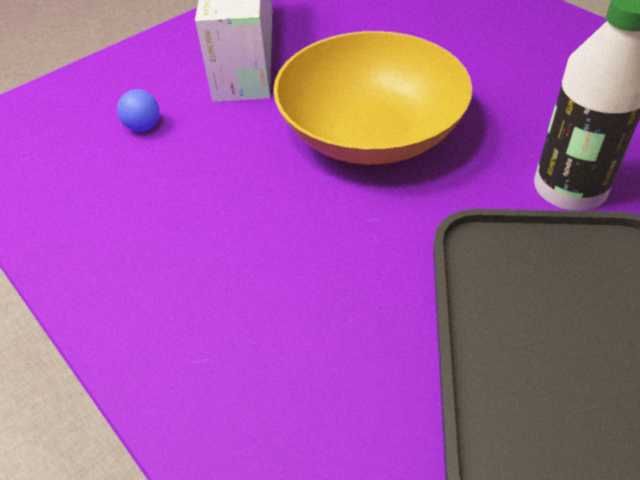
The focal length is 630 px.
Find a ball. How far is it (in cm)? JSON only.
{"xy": [138, 110], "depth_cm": 59.2}
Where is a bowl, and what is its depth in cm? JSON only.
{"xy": [372, 96], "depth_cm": 63.3}
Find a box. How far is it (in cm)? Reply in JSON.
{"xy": [236, 47], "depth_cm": 60.1}
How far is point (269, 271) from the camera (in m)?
0.499
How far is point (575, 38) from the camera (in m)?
0.694
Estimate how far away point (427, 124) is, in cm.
59.5
